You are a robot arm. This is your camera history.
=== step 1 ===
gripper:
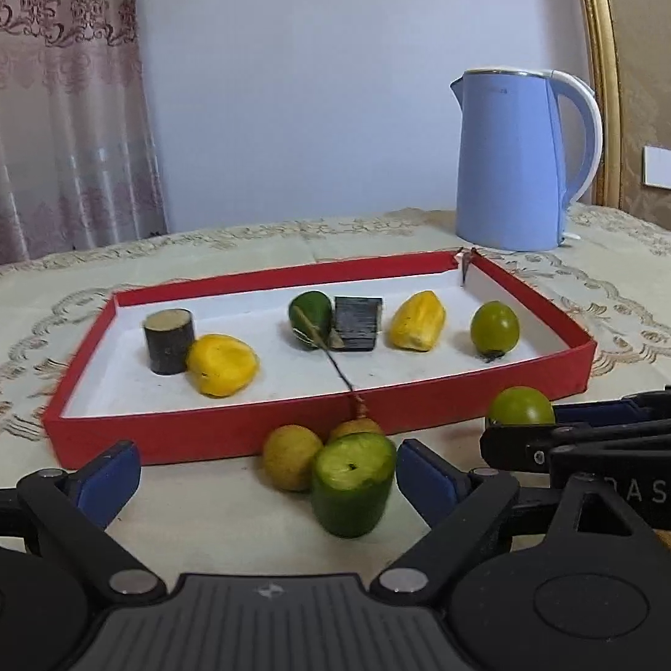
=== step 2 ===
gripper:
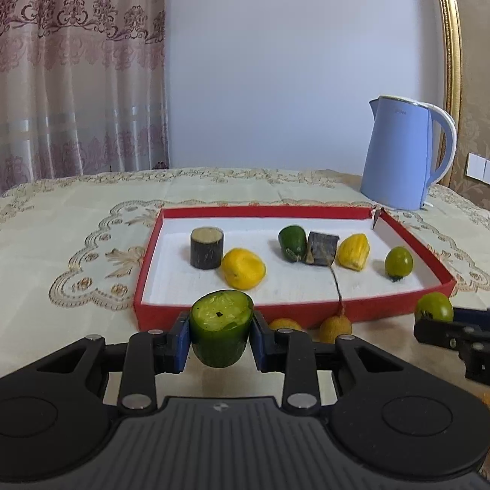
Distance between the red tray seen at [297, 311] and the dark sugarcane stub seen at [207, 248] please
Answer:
4.5 inches
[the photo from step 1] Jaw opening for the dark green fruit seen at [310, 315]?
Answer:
1.2 inches
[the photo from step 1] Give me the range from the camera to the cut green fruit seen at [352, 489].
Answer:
6.4 inches
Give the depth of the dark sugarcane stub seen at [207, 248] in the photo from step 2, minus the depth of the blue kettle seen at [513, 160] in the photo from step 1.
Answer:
-7.8 inches
